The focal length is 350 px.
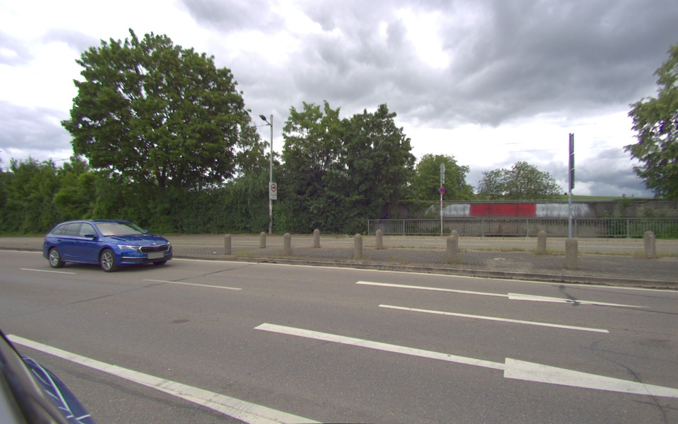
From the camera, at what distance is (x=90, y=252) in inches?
400

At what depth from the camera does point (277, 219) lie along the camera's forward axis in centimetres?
2544

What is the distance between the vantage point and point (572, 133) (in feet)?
36.2

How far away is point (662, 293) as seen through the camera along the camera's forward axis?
626 cm

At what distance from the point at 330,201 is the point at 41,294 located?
57.9ft

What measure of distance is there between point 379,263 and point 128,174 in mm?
29815

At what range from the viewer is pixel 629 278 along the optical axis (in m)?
7.04

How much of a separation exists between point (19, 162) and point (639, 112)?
52069 millimetres

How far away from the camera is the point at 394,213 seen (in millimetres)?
28508

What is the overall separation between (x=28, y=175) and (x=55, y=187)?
460cm

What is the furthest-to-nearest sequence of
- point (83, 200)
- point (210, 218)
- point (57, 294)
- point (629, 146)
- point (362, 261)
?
point (83, 200), point (210, 218), point (629, 146), point (362, 261), point (57, 294)

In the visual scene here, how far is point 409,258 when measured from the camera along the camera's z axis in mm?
10666

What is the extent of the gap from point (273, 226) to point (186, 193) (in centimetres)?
804

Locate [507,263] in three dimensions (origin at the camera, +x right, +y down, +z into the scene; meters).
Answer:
(4.59, 1.34, 9.31)

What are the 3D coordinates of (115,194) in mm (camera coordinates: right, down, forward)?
(-18541, -1389, 29973)

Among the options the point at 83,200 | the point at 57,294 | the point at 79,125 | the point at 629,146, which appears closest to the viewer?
the point at 57,294

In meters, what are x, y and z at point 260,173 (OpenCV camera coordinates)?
(-5.95, -2.93, 28.69)

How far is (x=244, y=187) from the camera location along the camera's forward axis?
25418 millimetres

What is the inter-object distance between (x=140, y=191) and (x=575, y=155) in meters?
31.5

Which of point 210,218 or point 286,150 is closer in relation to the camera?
point 286,150

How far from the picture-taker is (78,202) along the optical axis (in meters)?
32.9

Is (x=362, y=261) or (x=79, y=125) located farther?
(x=79, y=125)

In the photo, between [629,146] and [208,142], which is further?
[208,142]
